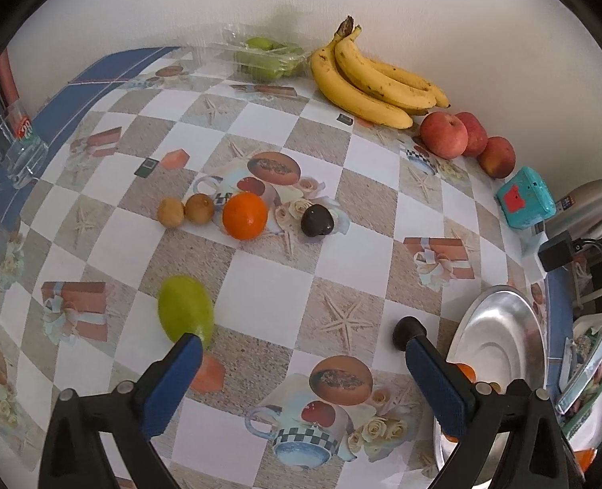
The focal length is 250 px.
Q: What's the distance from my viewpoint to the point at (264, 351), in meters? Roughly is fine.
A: 0.17 meters
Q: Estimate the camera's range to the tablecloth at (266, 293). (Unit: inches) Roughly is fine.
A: 7 inches
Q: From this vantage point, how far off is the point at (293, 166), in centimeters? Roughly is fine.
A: 24 centimeters
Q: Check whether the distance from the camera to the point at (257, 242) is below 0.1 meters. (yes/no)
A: no
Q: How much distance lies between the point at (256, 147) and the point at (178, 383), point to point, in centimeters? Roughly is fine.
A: 23 centimeters
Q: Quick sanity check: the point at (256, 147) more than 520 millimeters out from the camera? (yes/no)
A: no
